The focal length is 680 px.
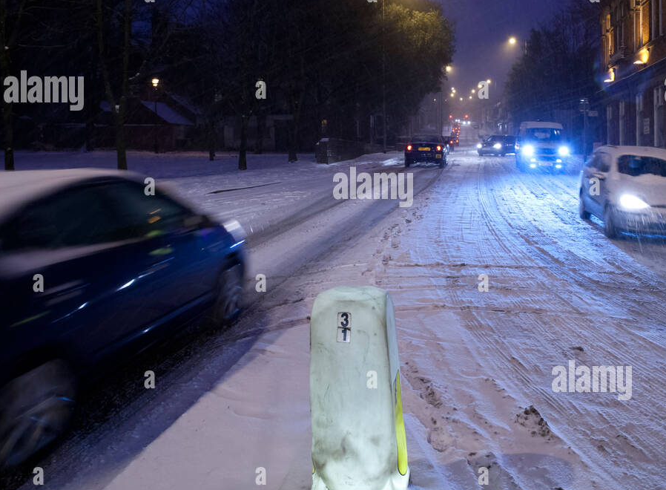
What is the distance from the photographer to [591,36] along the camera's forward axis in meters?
61.8

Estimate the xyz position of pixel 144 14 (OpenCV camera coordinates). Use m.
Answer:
(-8.02, -9.82, 29.09)

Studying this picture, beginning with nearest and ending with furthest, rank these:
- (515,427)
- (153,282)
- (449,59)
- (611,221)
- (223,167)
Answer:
(515,427) → (153,282) → (611,221) → (223,167) → (449,59)

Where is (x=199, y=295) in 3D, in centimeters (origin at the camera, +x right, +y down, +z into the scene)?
(-121, 45, 627)

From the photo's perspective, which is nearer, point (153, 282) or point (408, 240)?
point (153, 282)

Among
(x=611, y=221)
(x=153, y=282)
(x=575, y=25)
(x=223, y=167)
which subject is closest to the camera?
(x=153, y=282)

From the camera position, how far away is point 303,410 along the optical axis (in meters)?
4.73

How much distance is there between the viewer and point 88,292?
4.67 metres

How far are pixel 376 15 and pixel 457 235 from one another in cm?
3526

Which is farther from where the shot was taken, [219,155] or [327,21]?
[219,155]

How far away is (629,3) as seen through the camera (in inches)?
1358

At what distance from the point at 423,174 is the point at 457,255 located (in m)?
20.4

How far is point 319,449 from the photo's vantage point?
10.9ft

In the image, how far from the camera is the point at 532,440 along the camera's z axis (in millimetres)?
4177

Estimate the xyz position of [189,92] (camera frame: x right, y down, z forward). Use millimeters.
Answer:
(-13051, -13930, 62291)

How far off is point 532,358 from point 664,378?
1.05 meters

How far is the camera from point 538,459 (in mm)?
3924

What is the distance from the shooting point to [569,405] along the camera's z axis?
4.74m

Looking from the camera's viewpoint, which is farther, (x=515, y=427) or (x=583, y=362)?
(x=583, y=362)

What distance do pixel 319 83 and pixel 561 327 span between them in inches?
1559

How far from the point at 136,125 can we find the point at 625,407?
60.3m

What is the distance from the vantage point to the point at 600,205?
12.8 m

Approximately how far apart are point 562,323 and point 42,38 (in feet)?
88.8
